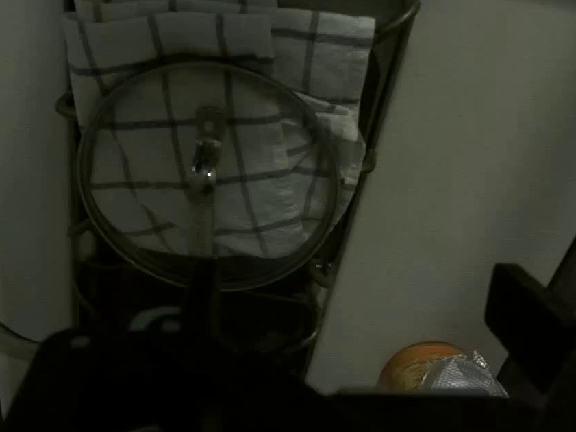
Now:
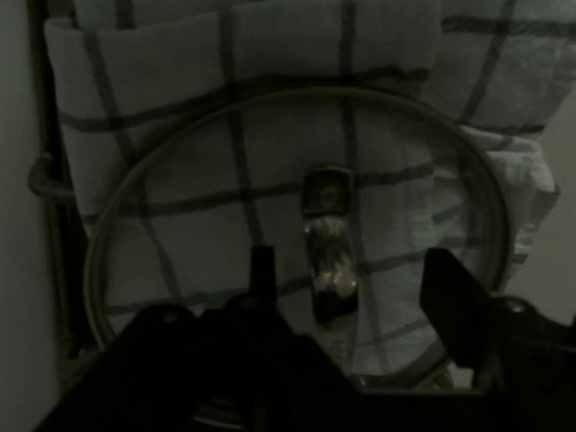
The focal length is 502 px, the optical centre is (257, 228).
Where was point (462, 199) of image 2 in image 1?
[306, 141]
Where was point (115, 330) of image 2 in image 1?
[96, 200]
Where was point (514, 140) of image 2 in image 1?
[336, 107]
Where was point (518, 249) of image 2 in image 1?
[348, 181]
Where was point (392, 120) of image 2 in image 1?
[253, 86]
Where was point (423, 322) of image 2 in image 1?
[288, 222]
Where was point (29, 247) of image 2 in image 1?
[58, 152]
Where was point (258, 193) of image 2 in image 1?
[178, 122]
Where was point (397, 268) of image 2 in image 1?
[263, 181]
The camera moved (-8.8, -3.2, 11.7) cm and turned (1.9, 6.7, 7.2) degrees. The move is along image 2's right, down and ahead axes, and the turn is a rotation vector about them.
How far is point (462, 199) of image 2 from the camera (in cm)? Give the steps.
In image 1: (306, 141)
Lens distortion: small
With the camera's turn undone = (306, 141) rotated by (-1.9, -6.7, -7.2) degrees = (237, 157)
Shift in x = 237 - 462 = -225 px
Pixels from centre = 237 - 257 = -20 px
Depth = (focal length × move right - pixels from centre × move ahead) / shift = (502 × (-8.8) - (-20) × 11.7) / (-225) = (-4417.6 - (-234)) / (-225) = -4183.6 / (-225) = 18.6 cm
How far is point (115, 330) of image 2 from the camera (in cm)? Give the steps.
In image 1: (96, 200)
Lens distortion: small
With the camera's turn undone = (96, 200) rotated by (-1.9, -6.7, -7.2) degrees = (27, 241)
Shift in y = 241 - 330 = -89 px
Pixels from centre = 241 - 228 = 13 px
Depth = (focal length × move down - pixels from centre × move ahead) / shift = (502 × (-3.2) - 13 × 11.7) / (-89) = (-1606.4 - 152.1) / (-89) = -1758.5 / (-89) = 19.8 cm
